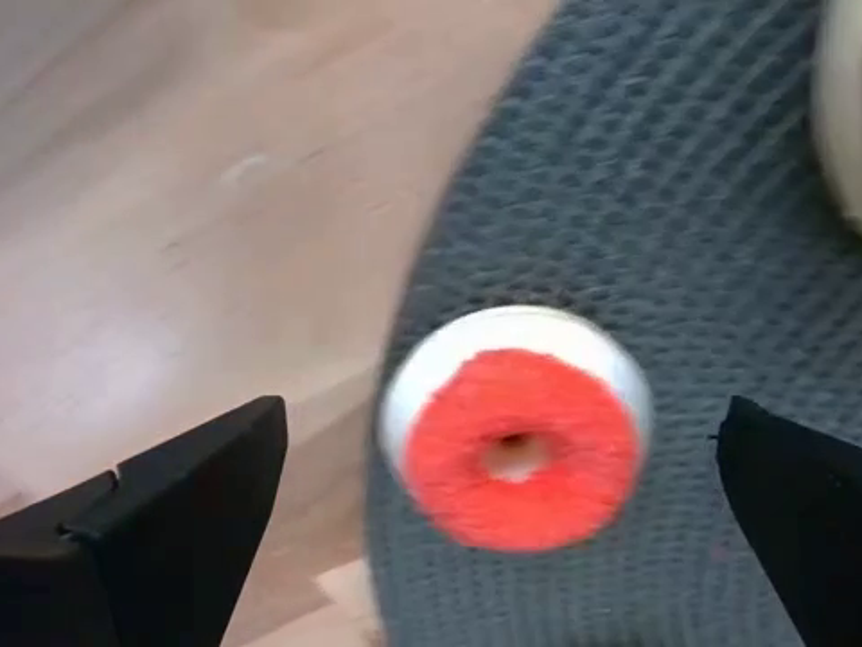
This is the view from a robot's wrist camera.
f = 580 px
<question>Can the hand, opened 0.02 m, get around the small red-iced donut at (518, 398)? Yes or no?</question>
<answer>No</answer>
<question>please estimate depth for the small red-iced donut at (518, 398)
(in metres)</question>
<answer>It's about 0.095 m away.</answer>
